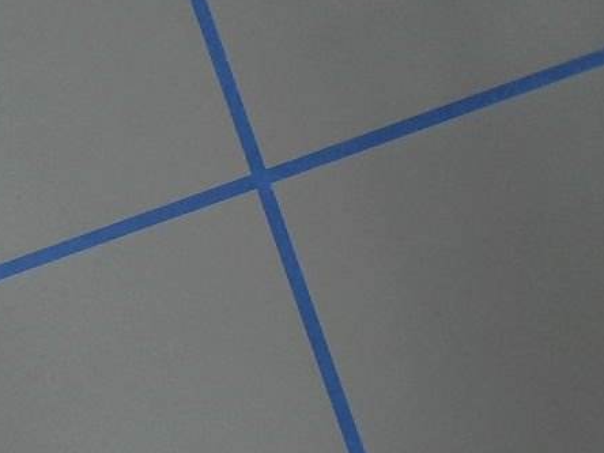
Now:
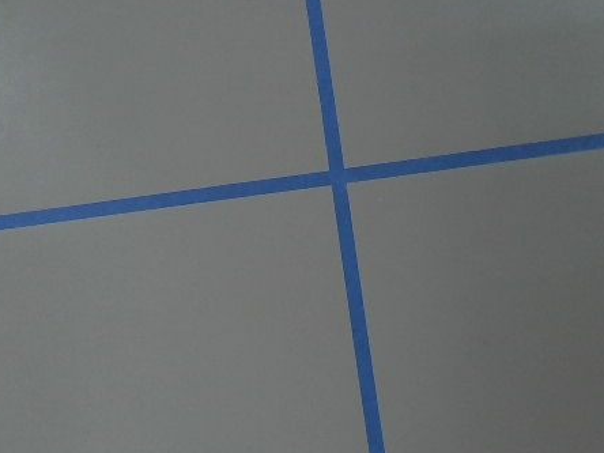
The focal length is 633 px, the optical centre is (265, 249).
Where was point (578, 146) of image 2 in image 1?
[495, 97]
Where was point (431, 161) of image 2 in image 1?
[351, 143]
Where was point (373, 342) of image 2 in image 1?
[329, 336]
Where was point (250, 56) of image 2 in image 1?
[150, 75]
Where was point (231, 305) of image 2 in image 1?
[182, 328]
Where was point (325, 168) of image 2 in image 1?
[247, 172]
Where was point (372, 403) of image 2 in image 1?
[340, 396]
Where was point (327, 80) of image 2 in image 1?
[231, 84]
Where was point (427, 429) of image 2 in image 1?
[399, 411]
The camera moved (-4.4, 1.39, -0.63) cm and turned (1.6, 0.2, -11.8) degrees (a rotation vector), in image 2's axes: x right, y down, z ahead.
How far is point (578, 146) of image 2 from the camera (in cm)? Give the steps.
Match in image 1: (495, 97)
Lens distortion: small
Without the rotation = (495, 97) rotated by (-1.6, -0.2, 11.8) degrees = (516, 165)
Parallax in x = 516 − 578 = -62 px
Pixels from centre = 516 − 265 = 251 px
Depth = (focal length × move right − pixels from centre × move ahead) ÷ parallax = (633 × (-4.4) − 251 × (-0.63)) ÷ (-62) = (-2785.2 − (-158.13)) ÷ (-62) = -2627.07 ÷ (-62) = 42.4 cm
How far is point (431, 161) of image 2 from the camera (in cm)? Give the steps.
Match in image 1: (351, 143)
Lens distortion: small
Without the rotation = (351, 143) rotated by (-1.6, -0.2, 11.8) degrees = (366, 180)
Parallax in x = 366 − 431 = -65 px
Pixels from centre = 366 − 265 = 101 px
Depth = (focal length × move right − pixels from centre × move ahead) ÷ parallax = (633 × (-4.4) − 101 × (-0.63)) ÷ (-65) = (-2785.2 − (-63.63)) ÷ (-65) = -2721.57 ÷ (-65) = 41.9 cm
